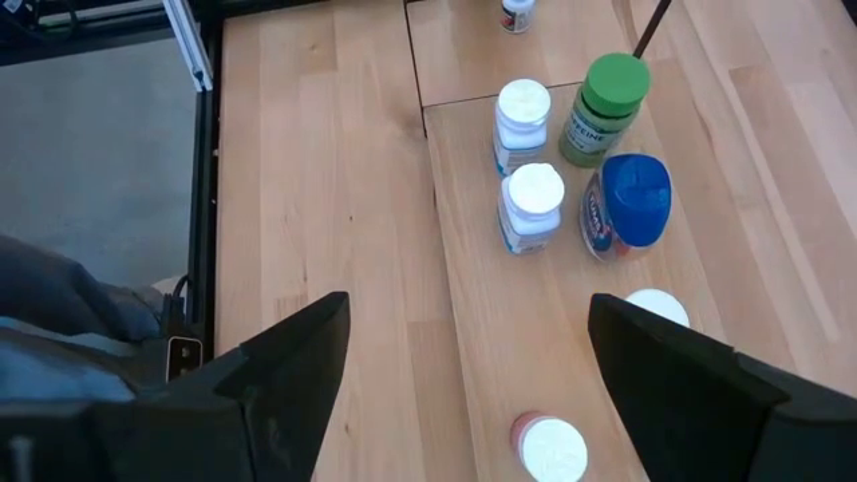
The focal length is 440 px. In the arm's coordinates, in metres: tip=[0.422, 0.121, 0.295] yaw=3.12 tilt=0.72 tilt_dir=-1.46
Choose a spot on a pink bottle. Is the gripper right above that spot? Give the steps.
Pink bottle: at (549, 449)
Spot straight below the gripper: (476, 373)
Gap right in the image ≈ 0.042 m
Gap up in the image ≈ -0.048 m
Image right, in the arm's axes = (cos(yaw), sin(yaw)) = (cos(3.12), sin(3.12)) = (-1.000, 0.022)
Image up, in the arm's axes = (-sin(yaw), cos(yaw)) = (-0.022, -1.000)
Move = gap right * image right + gap up * image up = 0.042 * (-1.000, 0.022) + (-0.048) * (-0.022, -1.000) = (-0.041, 0.049) m
New position = tip + move = (0.422, 0.121) + (-0.041, 0.049) = (0.381, 0.170) m
Distance to move = sqrt((-0.041)^2 + 0.049^2) = 0.064 m
Lined up (within 0.02 m)? 0.064 >= 0.02, so no
